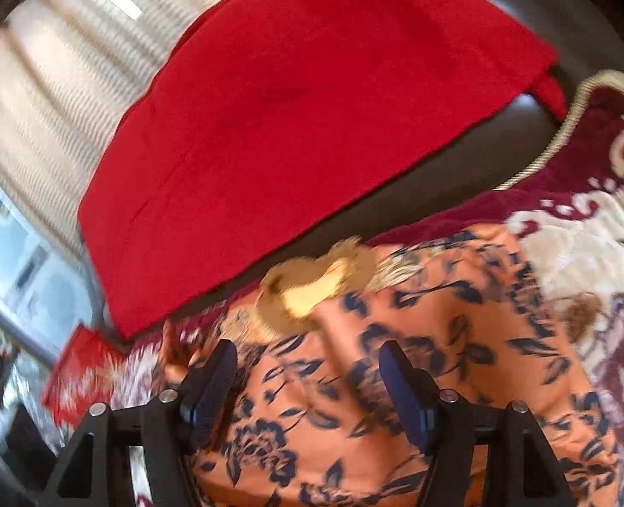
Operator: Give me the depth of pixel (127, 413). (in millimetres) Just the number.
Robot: 59
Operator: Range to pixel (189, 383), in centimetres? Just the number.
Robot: 7.7
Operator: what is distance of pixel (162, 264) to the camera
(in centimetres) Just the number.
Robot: 53.7
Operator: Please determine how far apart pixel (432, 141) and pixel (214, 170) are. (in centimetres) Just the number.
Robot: 36.0
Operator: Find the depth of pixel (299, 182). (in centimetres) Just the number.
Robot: 36.3
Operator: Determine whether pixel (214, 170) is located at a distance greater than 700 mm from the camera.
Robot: no
